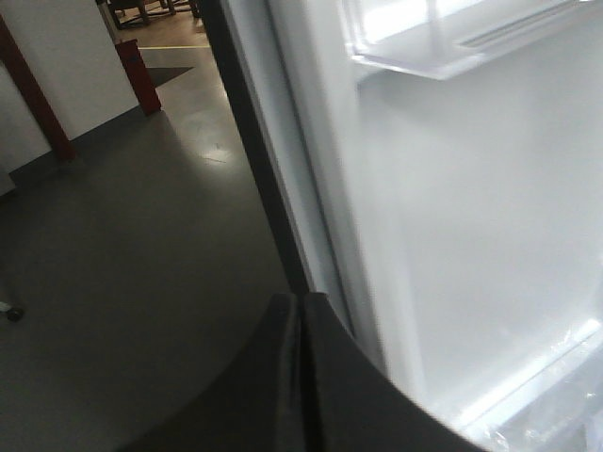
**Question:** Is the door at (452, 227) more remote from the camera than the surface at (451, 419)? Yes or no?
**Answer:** no

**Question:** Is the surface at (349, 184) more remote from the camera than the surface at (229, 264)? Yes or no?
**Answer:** no

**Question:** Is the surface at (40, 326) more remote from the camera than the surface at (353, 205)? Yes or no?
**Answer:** yes

